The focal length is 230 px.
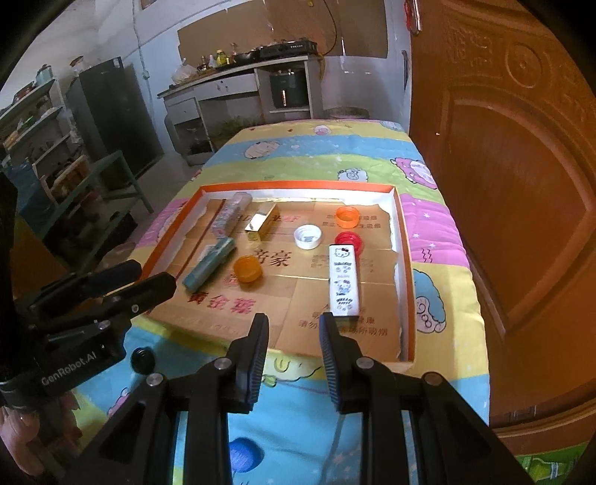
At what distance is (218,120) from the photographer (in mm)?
1522

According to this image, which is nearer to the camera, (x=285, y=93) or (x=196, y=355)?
(x=196, y=355)

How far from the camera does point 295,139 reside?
1.637 feet

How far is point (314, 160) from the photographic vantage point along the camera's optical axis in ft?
1.336

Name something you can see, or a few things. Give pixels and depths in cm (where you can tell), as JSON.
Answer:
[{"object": "gold box", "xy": [262, 221], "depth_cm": 27.7}, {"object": "orange cap", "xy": [247, 269], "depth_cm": 24.2}, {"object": "orange-rimmed tray", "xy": [405, 283], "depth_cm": 19.8}, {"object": "white cartoon-cat box", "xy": [343, 280], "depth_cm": 20.5}, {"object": "blue cap", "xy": [242, 457]}, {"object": "white cap", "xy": [308, 237], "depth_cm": 25.8}]

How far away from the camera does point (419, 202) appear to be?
295 mm

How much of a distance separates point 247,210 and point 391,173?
24.9 centimetres

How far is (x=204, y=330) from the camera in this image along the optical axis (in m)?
0.193

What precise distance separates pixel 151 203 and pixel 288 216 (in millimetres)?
1709

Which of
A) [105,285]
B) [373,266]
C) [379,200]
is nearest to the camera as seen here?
[105,285]

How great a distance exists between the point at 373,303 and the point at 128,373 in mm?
279

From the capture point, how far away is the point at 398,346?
170 millimetres

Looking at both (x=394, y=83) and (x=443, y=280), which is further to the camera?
(x=394, y=83)

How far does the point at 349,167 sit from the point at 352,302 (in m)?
0.277

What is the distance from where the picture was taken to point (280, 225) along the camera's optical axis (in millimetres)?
294

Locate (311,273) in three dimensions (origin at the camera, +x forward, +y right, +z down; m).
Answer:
(0.239, 0.016, 0.013)

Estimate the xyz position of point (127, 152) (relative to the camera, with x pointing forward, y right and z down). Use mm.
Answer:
(1807, -1875, -1199)

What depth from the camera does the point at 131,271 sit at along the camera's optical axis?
0.157 meters
